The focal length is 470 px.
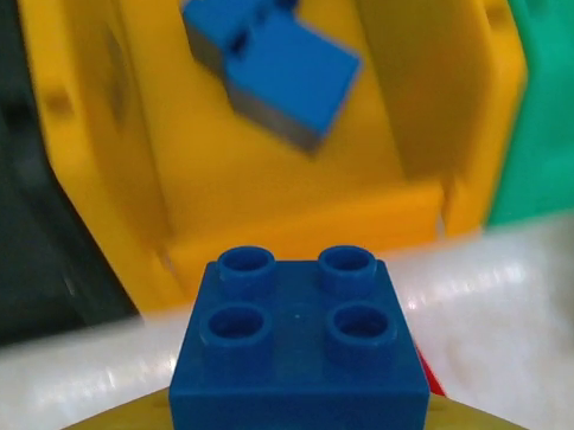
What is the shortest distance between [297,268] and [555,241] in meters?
0.166

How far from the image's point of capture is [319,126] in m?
0.165

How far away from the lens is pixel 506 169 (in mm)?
147

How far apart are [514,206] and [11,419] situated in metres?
0.202

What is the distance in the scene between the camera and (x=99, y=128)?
0.407ft

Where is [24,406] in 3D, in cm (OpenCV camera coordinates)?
(-10.1, 7.4, 17.6)

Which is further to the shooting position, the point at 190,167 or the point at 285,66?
the point at 190,167

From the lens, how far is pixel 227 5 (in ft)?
0.547

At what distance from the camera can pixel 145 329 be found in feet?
0.601

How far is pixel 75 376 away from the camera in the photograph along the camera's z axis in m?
0.179

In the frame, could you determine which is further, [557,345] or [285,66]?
[557,345]

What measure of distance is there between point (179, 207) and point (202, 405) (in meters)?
0.139

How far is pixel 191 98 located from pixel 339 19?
0.235 ft

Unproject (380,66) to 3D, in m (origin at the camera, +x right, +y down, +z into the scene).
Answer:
(0.038, -0.060, 0.193)

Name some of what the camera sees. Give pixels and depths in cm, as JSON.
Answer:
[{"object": "blue four-stud brick", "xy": [300, 377], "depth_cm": 5.4}]

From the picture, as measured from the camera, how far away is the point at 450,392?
186 millimetres

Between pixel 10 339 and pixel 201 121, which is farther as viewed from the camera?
pixel 201 121

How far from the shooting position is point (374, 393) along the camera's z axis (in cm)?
5.2
